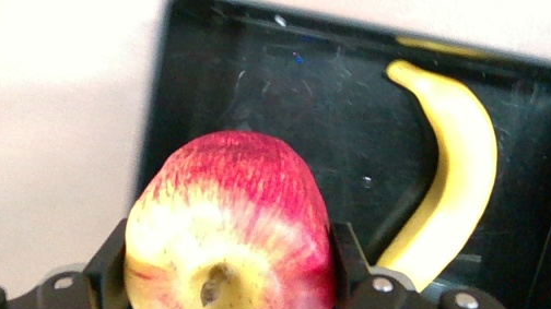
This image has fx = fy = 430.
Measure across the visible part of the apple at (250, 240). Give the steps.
Real size ≈ 6.2 cm
Edge pixels: (126, 240), (328, 240)
Size in the image = 328 - 126 = 202 px
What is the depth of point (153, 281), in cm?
12.2
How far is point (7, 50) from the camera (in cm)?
37.6
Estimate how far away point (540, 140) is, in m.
0.328
